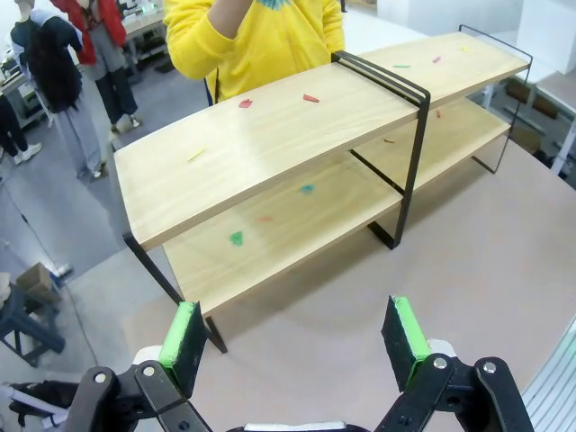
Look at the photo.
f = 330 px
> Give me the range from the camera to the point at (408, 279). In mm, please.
621
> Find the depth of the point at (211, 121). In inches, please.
17.2
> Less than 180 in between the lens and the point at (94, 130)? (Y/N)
Y
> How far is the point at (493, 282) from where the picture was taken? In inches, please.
23.1
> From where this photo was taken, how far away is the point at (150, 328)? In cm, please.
61.0
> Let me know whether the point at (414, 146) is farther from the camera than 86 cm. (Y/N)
N
